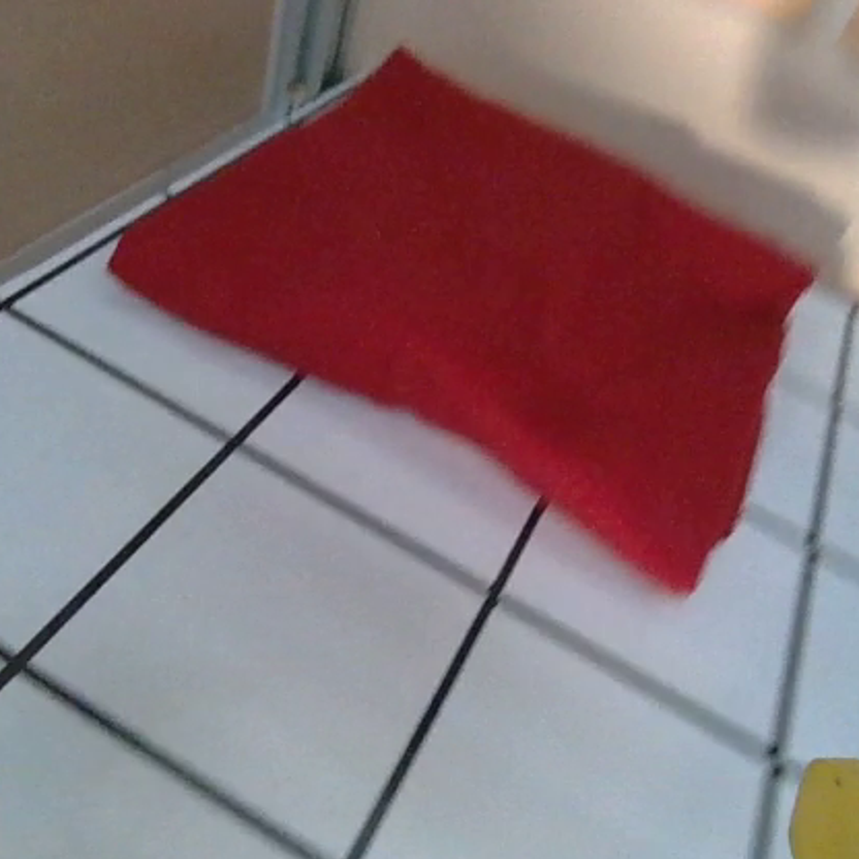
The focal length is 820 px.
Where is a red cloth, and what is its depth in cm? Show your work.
Position in the image: (434, 252)
Edges: (246, 155), (758, 437)
Apparent span = sqrt((758 - 246)^2 + (437 - 155)^2) = 585 px
Real span ≈ 23.6 cm
Depth = focal length * real span / apparent span = 820 * 23.6 / 585 = 33.1 cm
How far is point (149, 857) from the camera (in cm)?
19.0
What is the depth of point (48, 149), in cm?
33.8
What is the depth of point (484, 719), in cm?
23.4
